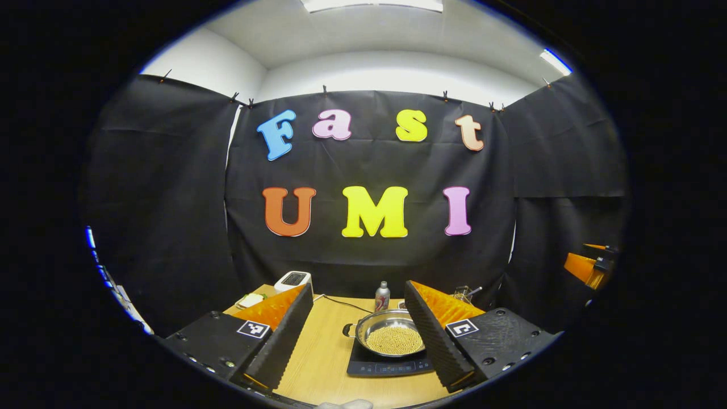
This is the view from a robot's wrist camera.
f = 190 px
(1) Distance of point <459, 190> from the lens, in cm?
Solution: about 89.3 cm
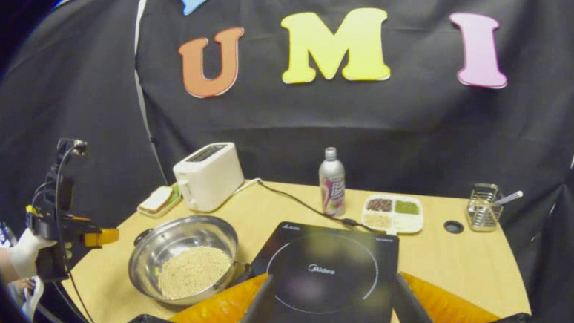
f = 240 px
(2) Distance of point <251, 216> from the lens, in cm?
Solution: about 68.9 cm
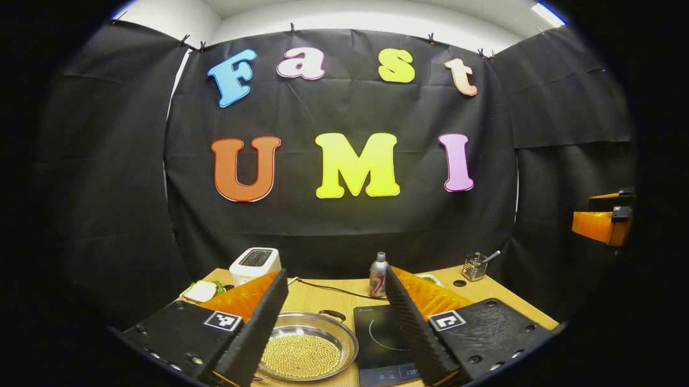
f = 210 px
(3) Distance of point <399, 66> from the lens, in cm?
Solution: about 77.7 cm
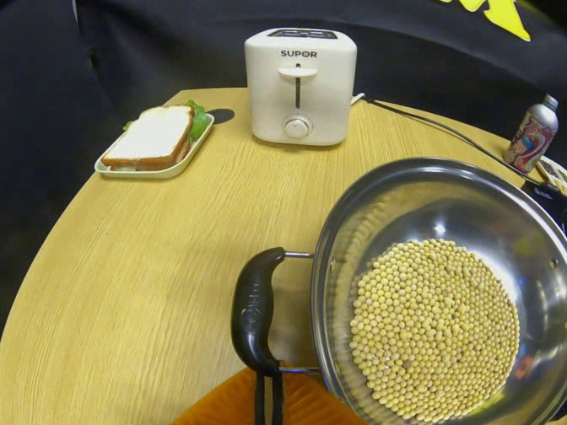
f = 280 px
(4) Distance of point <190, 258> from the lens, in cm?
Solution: about 22.3 cm
